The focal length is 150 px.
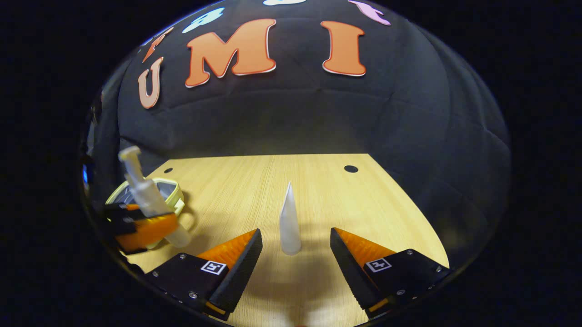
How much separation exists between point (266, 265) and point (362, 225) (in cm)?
22.6

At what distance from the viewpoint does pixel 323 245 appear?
9.75 inches

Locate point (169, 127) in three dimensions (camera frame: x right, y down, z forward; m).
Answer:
(-0.577, -0.218, 0.490)

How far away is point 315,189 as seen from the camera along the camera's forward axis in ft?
1.371

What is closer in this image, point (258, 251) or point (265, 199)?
point (258, 251)

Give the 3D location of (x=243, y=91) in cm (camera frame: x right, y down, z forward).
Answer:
(-16.7, -30.2, 42.7)

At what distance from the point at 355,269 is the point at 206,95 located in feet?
2.077

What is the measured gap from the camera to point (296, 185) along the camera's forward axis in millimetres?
438

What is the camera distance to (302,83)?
416 mm

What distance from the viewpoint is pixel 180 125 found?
19.35 inches

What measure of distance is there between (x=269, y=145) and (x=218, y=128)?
233mm

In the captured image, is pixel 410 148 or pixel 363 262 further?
pixel 410 148

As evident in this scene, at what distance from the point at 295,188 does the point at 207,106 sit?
47.5 cm

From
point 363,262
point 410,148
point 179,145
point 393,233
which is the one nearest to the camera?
point 363,262

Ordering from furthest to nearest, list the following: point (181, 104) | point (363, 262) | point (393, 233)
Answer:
point (181, 104), point (393, 233), point (363, 262)

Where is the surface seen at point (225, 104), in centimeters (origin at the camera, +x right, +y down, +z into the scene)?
(-24.3, -26.6, 45.5)

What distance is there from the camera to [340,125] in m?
0.529

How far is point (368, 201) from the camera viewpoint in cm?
35.0

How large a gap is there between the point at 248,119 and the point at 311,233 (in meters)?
0.478

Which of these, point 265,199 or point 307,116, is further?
point 307,116

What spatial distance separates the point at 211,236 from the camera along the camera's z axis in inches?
10.38

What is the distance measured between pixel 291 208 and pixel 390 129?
1.994ft

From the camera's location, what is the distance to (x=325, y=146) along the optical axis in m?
0.603
